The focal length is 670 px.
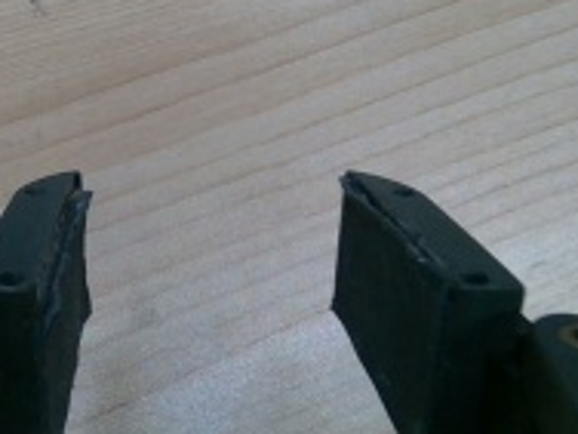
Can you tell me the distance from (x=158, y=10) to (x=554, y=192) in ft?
0.36

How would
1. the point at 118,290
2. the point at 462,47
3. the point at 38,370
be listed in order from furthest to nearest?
the point at 462,47, the point at 118,290, the point at 38,370

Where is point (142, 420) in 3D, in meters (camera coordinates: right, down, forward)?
(-0.029, 0.041, 0.132)

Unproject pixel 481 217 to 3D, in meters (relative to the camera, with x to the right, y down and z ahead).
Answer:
(0.042, 0.000, 0.164)

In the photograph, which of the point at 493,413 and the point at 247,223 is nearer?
the point at 493,413

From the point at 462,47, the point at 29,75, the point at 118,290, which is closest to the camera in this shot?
the point at 118,290

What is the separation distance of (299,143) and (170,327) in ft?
0.18

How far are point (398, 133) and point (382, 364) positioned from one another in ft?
0.29

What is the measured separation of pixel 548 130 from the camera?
17.8 cm

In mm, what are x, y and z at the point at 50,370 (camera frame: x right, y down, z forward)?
(-28, 18, 76)

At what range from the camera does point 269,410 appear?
137mm

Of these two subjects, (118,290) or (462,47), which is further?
(462,47)

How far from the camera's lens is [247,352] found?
142 mm

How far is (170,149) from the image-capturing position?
0.530 feet

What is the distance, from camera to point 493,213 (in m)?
0.17

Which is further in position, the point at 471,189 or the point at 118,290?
the point at 471,189

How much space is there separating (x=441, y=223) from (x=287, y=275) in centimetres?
6.5

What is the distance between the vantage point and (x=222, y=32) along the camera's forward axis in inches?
7.11

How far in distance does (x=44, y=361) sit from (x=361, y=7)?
147 mm

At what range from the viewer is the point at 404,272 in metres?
0.09

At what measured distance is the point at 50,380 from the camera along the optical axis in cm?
7.6

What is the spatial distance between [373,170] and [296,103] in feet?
0.09

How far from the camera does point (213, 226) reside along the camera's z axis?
0.15m
